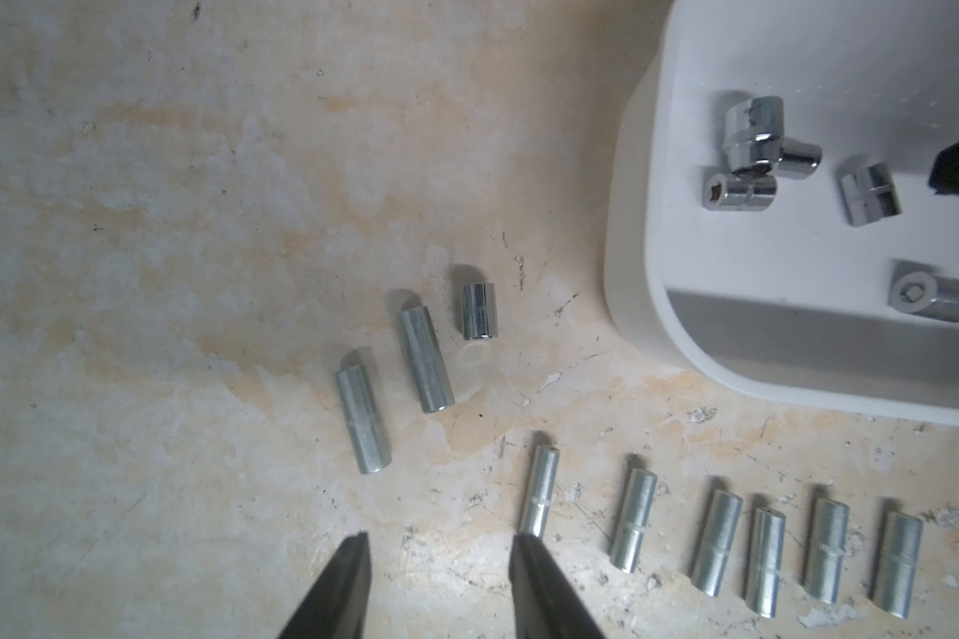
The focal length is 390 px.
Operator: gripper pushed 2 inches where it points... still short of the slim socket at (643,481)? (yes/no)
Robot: yes
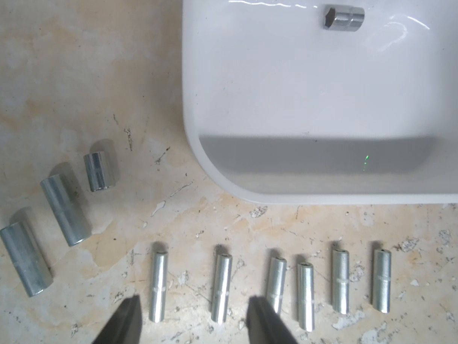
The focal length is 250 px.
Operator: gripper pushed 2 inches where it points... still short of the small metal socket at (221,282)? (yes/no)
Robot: yes
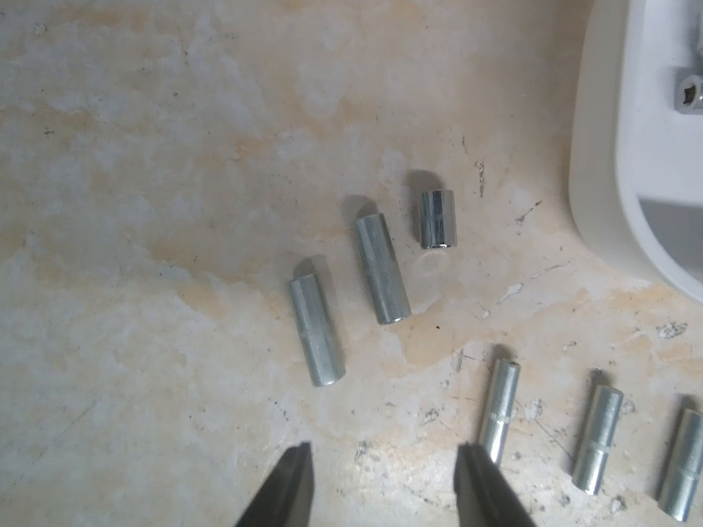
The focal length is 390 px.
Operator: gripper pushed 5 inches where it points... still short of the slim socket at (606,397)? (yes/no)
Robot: no
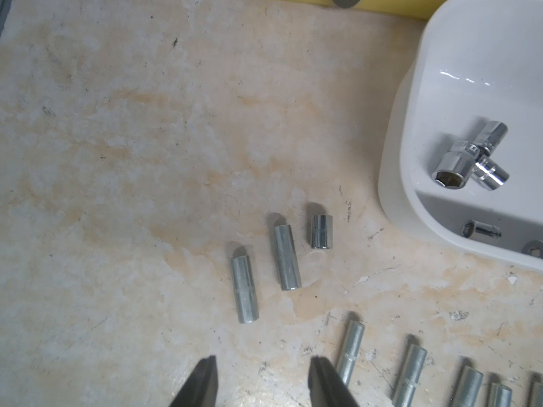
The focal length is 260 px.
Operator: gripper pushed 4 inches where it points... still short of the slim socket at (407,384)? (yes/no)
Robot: no
